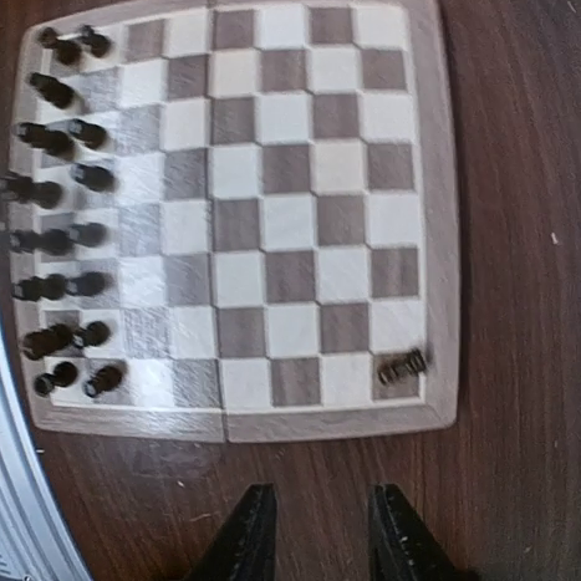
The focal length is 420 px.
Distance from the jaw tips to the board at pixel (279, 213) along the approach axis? 16.6 cm
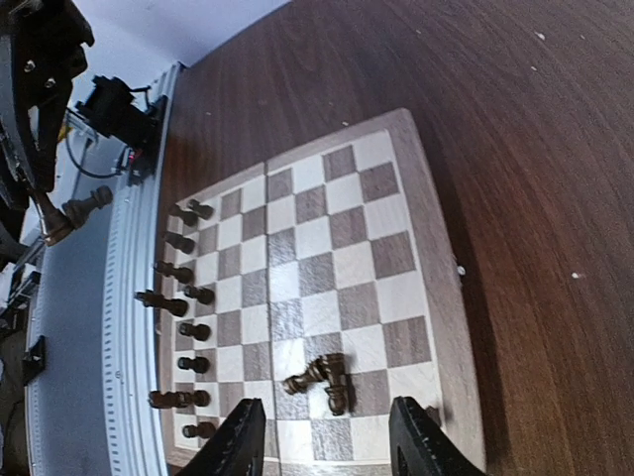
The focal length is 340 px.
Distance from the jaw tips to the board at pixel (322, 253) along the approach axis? 16.7 cm
